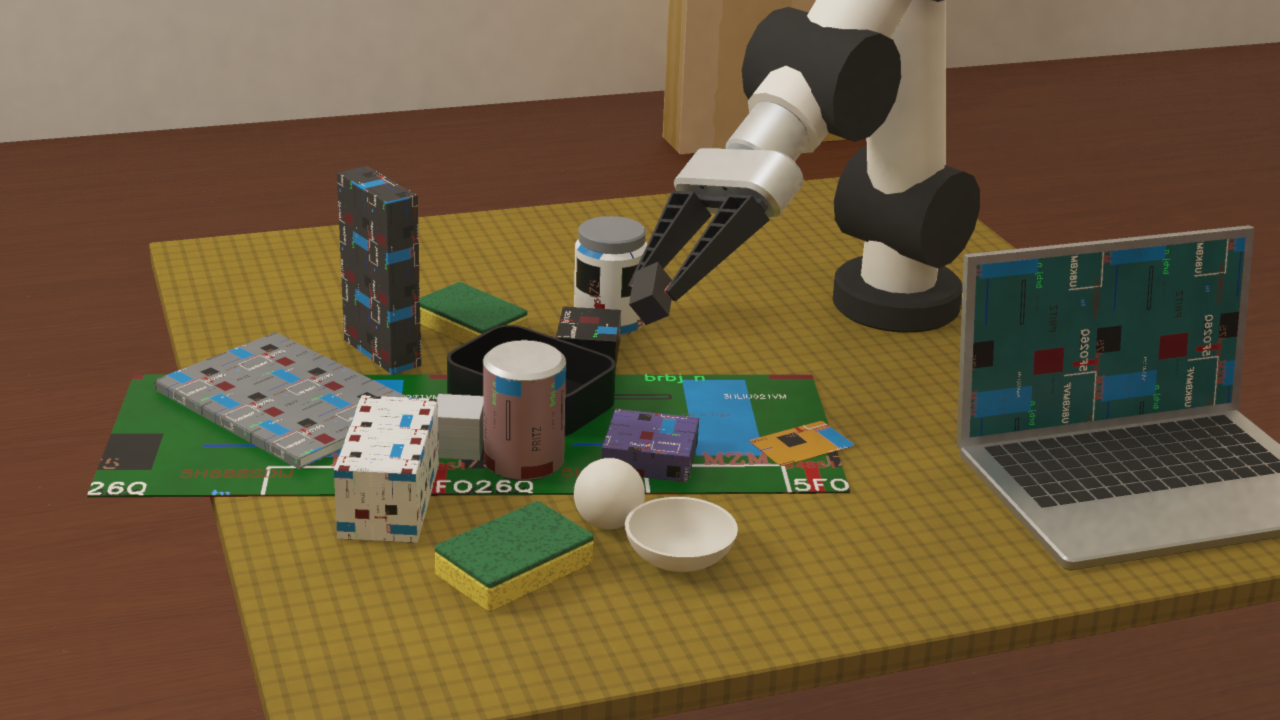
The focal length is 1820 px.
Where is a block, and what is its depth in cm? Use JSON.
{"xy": [650, 294], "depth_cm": 167.9}
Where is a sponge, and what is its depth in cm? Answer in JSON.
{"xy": [513, 555], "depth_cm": 150.1}
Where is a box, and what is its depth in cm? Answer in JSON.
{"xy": [387, 469], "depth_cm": 153.4}
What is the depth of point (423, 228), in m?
2.18
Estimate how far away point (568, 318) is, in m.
1.88
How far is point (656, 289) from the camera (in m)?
1.69
